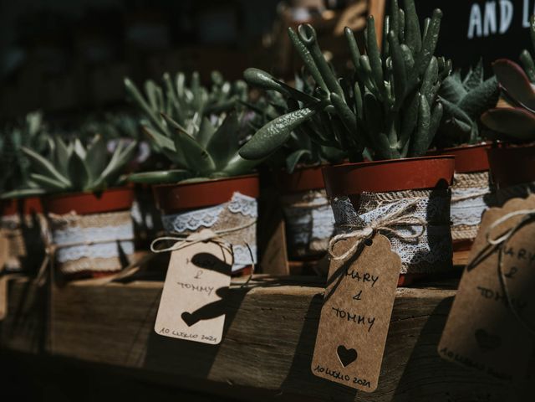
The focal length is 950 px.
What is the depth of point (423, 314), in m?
0.445
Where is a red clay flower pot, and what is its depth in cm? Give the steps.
Pixel: (389, 181)
Endpoints: (326, 184), (451, 177)
Size in pixels = √((451 − 326)² + (184 − 177)²) = 125 px
Physical size ≈ 6.1 cm
Depth = focal length × physical size / size in pixels = 950 × 6.1 / 125 = 46.4 cm
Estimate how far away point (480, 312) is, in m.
0.407
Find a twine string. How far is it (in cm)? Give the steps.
Pixel: (205, 238)
Endpoints: (152, 240), (250, 247)
Size in pixels = √((250 − 152)² + (247 − 240)²) = 98 px
Physical size ≈ 5.5 cm
Depth = focal length × physical size / size in pixels = 950 × 5.5 / 98 = 53.3 cm
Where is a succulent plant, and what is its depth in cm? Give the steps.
Pixel: (193, 128)
Endpoints: (128, 79), (235, 175)
Size in pixels = √((235 − 128)² + (175 − 79)²) = 144 px
Physical size ≈ 8.9 cm
Depth = focal length × physical size / size in pixels = 950 × 8.9 / 144 = 58.7 cm
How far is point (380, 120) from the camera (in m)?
0.468
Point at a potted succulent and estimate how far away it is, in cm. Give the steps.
Pixel: (200, 160)
Endpoints: (168, 74), (236, 270)
Size in pixels = √((236 − 168)² + (270 − 74)²) = 207 px
Physical size ≈ 12.2 cm
Depth = focal length × physical size / size in pixels = 950 × 12.2 / 207 = 56.0 cm
